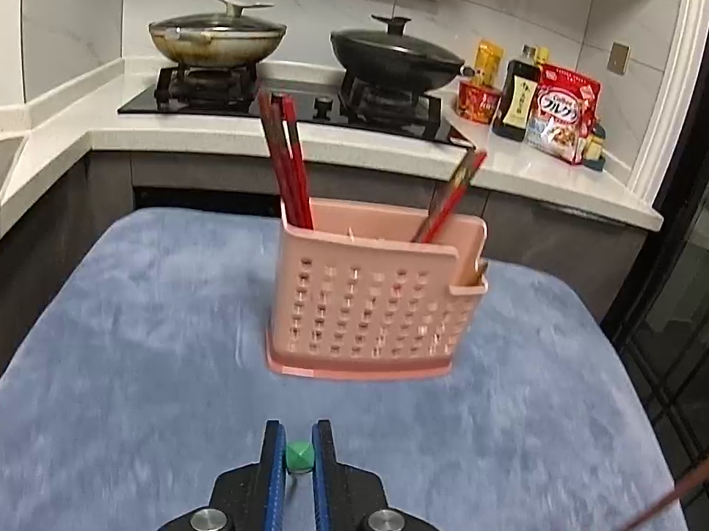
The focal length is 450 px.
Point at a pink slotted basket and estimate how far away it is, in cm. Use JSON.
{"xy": [363, 304], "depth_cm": 36.7}
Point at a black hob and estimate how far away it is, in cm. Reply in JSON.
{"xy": [224, 92], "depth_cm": 93.8}
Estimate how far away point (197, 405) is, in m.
0.371
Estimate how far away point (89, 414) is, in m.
0.345
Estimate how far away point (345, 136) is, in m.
0.809
